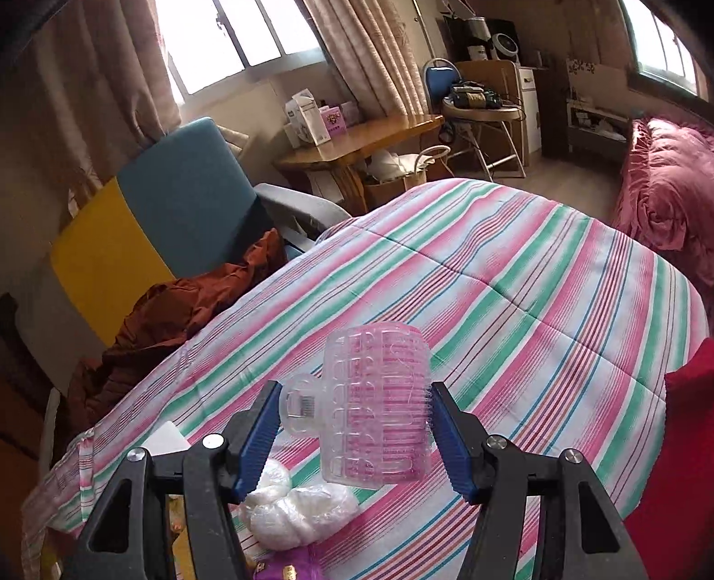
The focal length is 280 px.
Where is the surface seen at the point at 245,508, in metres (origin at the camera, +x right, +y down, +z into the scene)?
(-0.083, 0.160, 0.149)

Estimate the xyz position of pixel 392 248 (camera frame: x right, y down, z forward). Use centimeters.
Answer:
(4.8, -5.8, 38.2)

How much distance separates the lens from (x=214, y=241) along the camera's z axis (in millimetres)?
810

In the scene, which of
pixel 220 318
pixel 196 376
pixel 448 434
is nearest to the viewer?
pixel 448 434

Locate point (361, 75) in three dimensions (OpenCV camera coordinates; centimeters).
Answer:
(2.3, -98.4, 100.2)

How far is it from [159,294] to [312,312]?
362 mm

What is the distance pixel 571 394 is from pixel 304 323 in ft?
0.950

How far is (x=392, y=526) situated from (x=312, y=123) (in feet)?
3.792

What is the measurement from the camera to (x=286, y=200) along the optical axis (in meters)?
0.700

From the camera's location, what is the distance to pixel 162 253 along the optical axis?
72.9 cm

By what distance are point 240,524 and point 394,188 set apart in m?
0.930

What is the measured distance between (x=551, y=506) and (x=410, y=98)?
1.490 m

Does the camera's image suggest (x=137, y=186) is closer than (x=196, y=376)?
No

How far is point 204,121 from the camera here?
2.375ft

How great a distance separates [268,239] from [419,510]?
1.809ft

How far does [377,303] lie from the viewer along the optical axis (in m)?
0.314

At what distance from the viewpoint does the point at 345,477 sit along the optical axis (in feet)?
0.302

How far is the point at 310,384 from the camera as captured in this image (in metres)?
0.114

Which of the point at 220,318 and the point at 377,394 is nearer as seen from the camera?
the point at 377,394

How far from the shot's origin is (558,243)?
29.3 cm

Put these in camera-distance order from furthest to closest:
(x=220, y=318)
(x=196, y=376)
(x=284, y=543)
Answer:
(x=220, y=318) > (x=196, y=376) > (x=284, y=543)

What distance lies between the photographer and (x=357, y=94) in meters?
1.106

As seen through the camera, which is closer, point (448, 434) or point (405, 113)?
point (448, 434)
